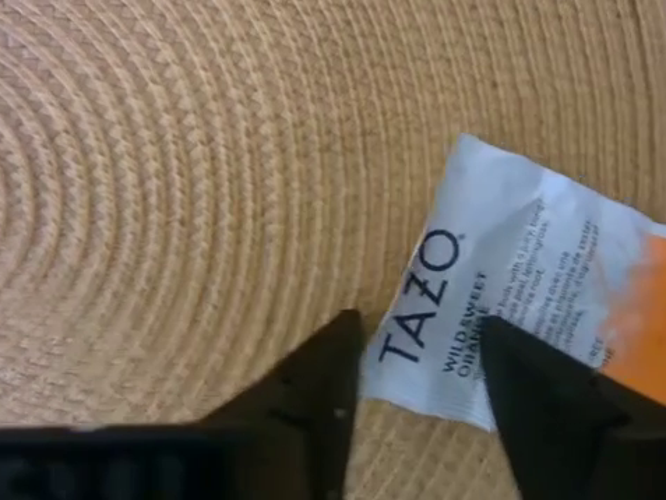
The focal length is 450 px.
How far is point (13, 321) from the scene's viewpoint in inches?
4.01

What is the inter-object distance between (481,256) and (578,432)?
1.87 inches

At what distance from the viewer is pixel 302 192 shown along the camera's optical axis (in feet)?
0.332

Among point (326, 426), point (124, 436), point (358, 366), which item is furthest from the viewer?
point (358, 366)

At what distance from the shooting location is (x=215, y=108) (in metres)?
0.100

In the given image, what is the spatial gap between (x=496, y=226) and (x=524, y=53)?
0.041m

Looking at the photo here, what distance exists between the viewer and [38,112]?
100 mm

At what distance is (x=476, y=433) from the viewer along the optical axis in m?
0.105

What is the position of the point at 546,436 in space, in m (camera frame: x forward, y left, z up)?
(0.070, -0.035, -0.031)

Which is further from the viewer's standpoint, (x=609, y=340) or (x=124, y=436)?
(x=609, y=340)

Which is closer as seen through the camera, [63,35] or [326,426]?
[326,426]

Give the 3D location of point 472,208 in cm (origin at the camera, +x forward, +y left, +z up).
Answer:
(10.1, -3.2, 0.9)

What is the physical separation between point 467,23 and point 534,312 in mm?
69

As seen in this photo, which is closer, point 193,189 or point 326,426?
point 326,426

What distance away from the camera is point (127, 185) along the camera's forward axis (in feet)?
0.331

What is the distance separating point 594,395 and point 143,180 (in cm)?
9.5

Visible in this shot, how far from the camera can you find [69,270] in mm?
101

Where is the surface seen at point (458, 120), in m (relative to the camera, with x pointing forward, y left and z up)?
(0.101, -0.029, 0.030)

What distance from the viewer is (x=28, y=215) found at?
100 millimetres

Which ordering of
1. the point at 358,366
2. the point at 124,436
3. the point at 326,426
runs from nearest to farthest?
the point at 124,436
the point at 326,426
the point at 358,366

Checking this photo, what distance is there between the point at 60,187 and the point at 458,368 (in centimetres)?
9.5

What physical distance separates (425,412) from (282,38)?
0.090 metres

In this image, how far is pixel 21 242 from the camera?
0.101 metres
